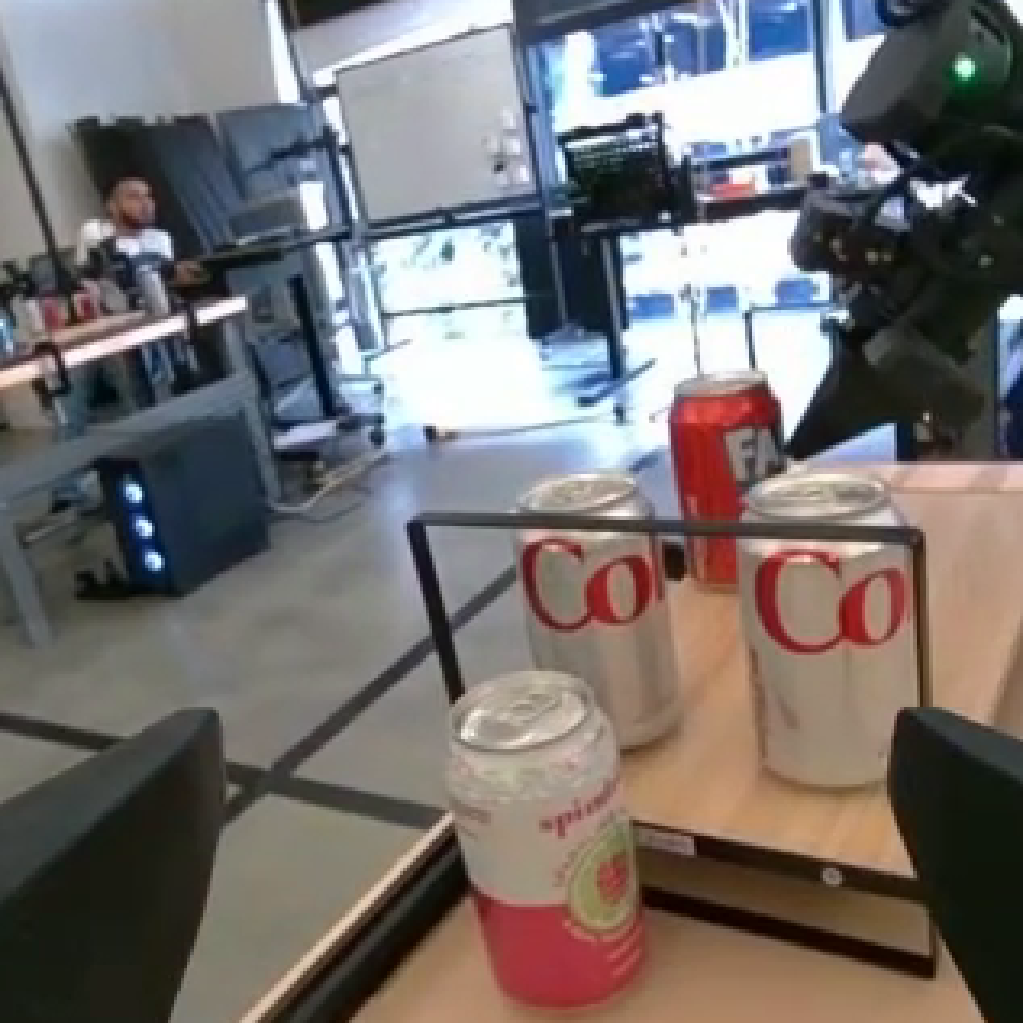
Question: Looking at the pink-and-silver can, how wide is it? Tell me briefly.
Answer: Roughly 63 mm.

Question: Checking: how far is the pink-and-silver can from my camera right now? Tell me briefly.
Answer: Around 367 mm.

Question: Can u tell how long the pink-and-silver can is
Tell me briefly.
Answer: around 130 mm

